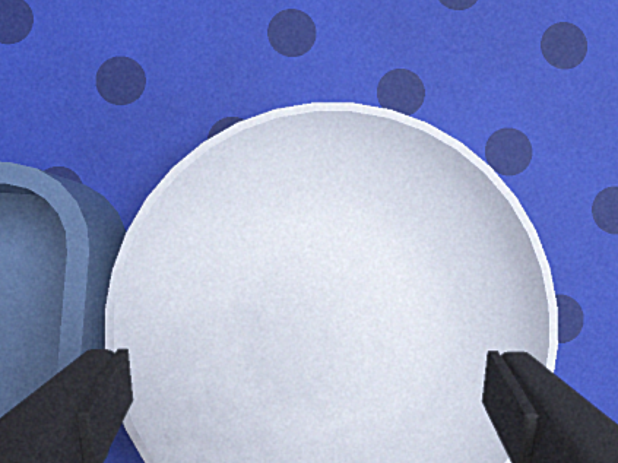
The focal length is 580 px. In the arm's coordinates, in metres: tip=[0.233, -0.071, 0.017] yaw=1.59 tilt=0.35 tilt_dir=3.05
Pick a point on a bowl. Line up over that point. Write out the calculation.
Bowl: at (326, 327)
Going straight down, the gripper lands at: (298, 319)
Offset right in the picture ≈ 0.012 m
Offset up in the picture ≈ -0.004 m
Picture right, in the arm's axes = (cos(yaw), sin(yaw)) = (cos(1.59), sin(1.59)) = (-0.019, 1.000)
Picture up, in the arm's axes = (-sin(yaw), cos(yaw)) = (-1.000, -0.019)
Move = offset right · picture right + offset up · picture up = 0.012 · (-0.019, 1.000) + (-0.004) · (-1.000, -0.019) = (0.004, 0.012) m
New position = tip + move = (0.233, -0.071) + (0.004, 0.012) = (0.237, -0.059) m
Length of the move = √(0.004² + 0.012²) = 0.013 m
Lined up to begin with (within 0.02 m)? 0.013 < 0.02, so yes
